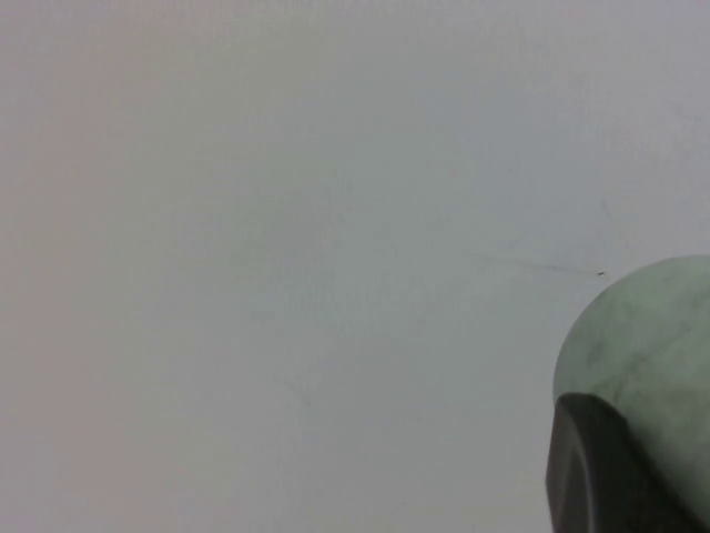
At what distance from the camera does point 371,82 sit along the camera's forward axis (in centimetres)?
43.1

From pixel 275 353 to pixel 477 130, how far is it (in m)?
0.203

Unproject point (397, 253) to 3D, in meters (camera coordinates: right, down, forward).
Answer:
(0.028, -0.013, 0.462)

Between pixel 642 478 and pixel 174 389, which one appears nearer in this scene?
pixel 642 478

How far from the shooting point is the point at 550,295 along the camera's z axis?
1.583 ft

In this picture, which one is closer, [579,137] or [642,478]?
[642,478]

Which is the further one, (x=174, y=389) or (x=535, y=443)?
(x=535, y=443)

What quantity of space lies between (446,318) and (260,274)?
13.5 cm

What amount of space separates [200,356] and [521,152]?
10.06 inches

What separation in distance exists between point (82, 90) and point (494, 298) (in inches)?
11.67

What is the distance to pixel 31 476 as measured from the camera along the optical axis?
0.423 metres

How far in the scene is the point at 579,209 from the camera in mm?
476

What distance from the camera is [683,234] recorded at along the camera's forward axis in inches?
19.47

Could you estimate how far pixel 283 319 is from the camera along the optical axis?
1.460ft

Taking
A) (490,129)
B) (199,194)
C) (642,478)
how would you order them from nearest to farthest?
(642,478) < (199,194) < (490,129)

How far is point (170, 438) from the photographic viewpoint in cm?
42.9

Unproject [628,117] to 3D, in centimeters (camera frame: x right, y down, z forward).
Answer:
(18.8, -10.8, 47.2)

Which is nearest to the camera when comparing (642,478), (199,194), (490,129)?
(642,478)

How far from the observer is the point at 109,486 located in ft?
1.411

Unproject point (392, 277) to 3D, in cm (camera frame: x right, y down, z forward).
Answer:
(2.4, 0.3, 46.4)

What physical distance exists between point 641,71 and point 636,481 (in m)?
0.448

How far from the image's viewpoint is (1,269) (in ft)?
1.328
